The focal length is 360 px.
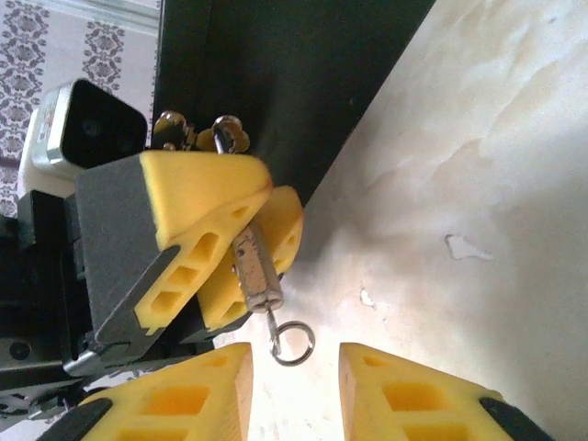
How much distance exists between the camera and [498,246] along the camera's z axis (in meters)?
0.093

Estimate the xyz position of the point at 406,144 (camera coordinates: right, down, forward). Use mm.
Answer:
(40, -29, 130)

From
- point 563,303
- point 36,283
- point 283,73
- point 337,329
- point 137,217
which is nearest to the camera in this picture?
point 563,303

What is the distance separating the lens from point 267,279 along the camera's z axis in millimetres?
112

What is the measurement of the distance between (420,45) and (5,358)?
0.551 ft

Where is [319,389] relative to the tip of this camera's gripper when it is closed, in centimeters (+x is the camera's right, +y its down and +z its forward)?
(1.2, 4.6, 8.5)

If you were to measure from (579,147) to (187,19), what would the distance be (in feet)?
0.380

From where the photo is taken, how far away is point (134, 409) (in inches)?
2.41

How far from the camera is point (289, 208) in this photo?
0.132 meters

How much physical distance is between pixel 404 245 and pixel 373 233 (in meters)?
0.020

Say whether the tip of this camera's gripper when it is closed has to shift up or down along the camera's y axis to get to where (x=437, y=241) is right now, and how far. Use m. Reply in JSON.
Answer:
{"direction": "up", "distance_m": 0.030}

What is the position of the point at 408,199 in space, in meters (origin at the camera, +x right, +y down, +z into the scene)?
(0.040, -0.009, 0.127)

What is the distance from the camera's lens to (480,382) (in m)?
0.094

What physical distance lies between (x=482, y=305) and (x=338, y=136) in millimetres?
102

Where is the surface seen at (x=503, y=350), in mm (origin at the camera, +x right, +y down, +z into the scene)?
(52, 31, 89)

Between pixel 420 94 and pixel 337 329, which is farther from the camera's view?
pixel 337 329

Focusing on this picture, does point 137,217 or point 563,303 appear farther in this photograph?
point 137,217

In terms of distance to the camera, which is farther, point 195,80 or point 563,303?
point 195,80

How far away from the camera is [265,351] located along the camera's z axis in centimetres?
25.6

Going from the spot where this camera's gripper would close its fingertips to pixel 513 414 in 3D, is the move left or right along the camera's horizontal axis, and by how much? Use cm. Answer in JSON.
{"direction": "right", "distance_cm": 3.6}

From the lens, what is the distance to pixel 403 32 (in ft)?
0.426

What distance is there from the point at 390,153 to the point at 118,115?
0.132m

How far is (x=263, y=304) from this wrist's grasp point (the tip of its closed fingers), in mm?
25

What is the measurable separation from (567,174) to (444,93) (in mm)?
49

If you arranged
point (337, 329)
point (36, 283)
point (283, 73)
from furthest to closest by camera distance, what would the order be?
1. point (337, 329)
2. point (283, 73)
3. point (36, 283)

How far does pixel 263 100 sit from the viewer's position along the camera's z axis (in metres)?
0.150

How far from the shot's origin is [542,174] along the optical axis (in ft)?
0.274
